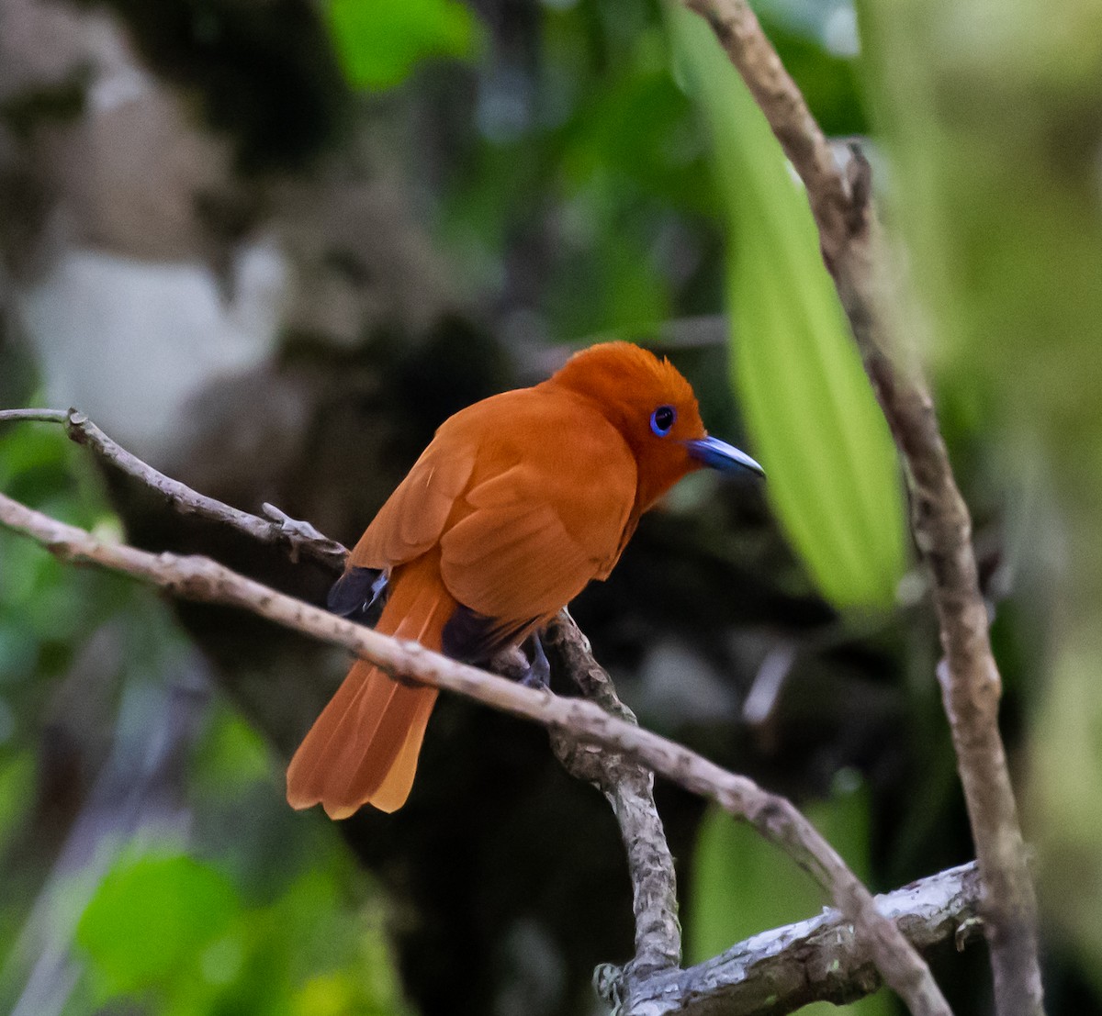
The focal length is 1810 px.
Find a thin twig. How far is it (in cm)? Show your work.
Location: (626, 811)
Endpoints: (563, 609), (669, 966)
Apparent size = √((669 - 563)² + (966 - 609)²) = 372 px
Actual size ≈ 10.5 cm
Distance from the camera = focal length · actual size / apparent size = 1810 · 10.5 / 372 = 51.1 cm
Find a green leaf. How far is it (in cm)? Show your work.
Location: (771, 880)
Endpoints: (685, 933), (869, 821)
Apparent size = √((869 - 685)² + (933 - 821)²) = 215 px
Actual size ≈ 7.2 cm
Distance from the camera = focal length · actual size / apparent size = 1810 · 7.2 / 215 = 60.6 cm
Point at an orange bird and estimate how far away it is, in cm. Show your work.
Location: (498, 548)
Endpoints: (286, 796), (657, 360)
Apparent size = √((657 - 286)² + (796 - 360)²) = 572 px
Actual size ≈ 15.2 cm
Distance from the camera = focal length · actual size / apparent size = 1810 · 15.2 / 572 = 48.1 cm
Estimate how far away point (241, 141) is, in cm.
62.5
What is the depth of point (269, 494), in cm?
52.1
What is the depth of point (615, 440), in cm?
50.5
